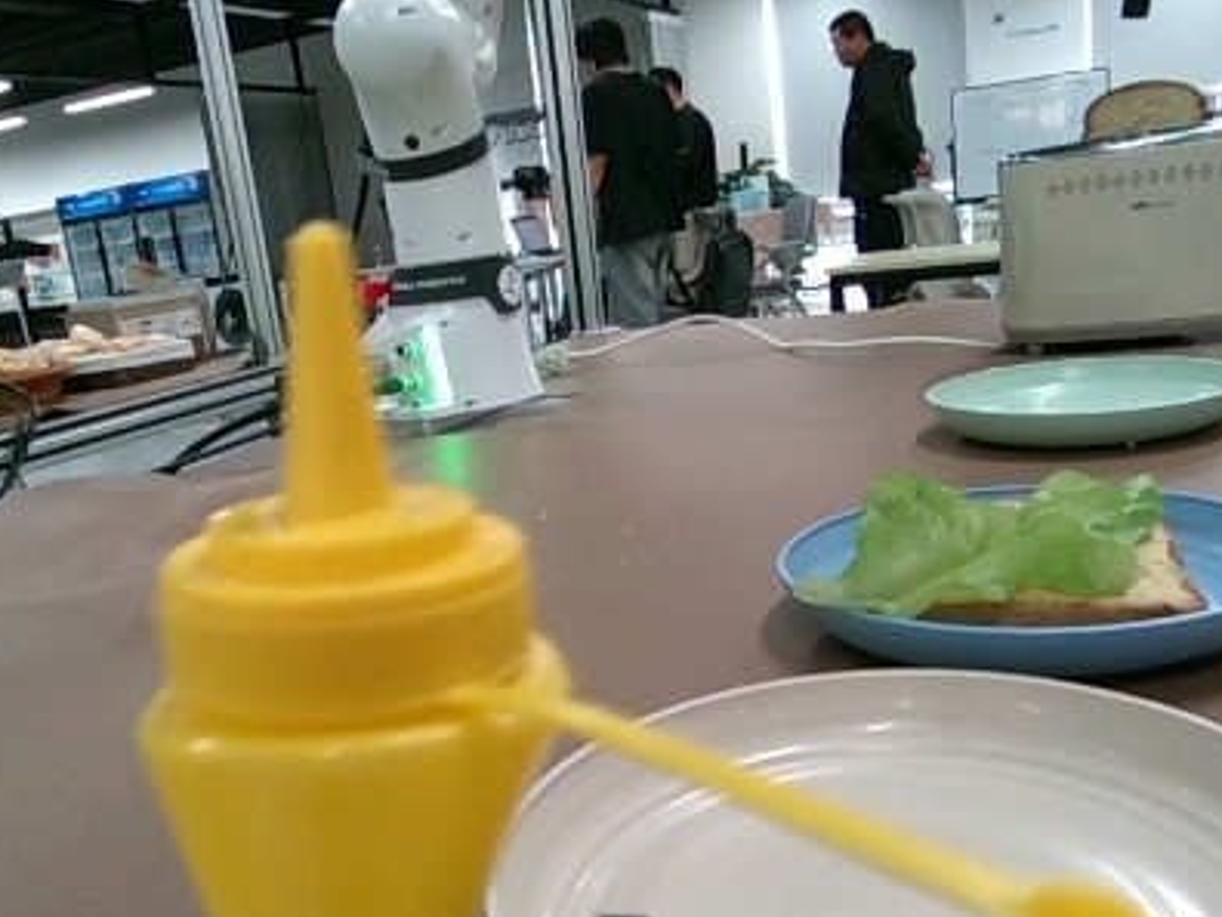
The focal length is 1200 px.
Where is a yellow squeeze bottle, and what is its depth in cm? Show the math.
Pixel: (340, 804)
Edges: (146, 753), (538, 753)
Size in pixels = 538 − 146 = 392 px
Actual size ≈ 3.6 cm
Distance = focal length × actual size ÷ size in pixels = 1200 × 3.6 ÷ 392 = 11.0 cm
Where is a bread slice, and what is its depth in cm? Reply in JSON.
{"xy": [1161, 588], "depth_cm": 42.9}
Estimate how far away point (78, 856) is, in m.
0.377
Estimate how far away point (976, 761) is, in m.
0.342
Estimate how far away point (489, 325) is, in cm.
114.9
